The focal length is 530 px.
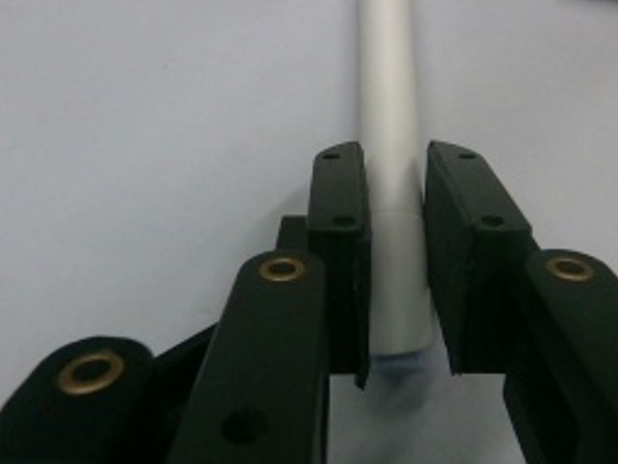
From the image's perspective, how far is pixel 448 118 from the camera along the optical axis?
119mm

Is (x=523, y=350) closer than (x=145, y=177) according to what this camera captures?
Yes

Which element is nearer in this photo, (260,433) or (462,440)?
(260,433)

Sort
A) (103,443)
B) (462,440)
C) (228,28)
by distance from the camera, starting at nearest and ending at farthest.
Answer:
(103,443) < (462,440) < (228,28)

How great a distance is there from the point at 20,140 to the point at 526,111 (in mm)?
117

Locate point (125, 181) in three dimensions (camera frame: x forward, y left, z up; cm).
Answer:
(12.0, 4.0, 1.1)

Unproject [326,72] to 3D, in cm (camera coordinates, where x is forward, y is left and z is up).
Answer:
(12.8, -0.4, 3.9)

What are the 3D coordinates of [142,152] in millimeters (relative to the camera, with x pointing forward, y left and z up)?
(123, 37, 18)

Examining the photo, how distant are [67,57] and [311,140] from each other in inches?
2.68

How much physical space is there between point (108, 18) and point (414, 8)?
80 mm

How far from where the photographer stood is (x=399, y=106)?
0.348 ft

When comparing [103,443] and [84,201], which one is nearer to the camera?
[103,443]

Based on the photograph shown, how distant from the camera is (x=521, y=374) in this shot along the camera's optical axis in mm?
74

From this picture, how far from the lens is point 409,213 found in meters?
0.096

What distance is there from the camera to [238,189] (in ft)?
0.384

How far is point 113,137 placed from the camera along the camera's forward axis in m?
0.126

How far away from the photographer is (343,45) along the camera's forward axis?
0.131 meters

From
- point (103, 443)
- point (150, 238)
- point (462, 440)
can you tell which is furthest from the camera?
point (150, 238)

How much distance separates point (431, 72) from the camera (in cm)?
12.5

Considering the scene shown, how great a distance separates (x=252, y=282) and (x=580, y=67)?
0.327 feet

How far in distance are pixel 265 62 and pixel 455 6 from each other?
52mm

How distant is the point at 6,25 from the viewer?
0.144 meters

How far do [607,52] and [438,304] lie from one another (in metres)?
0.084
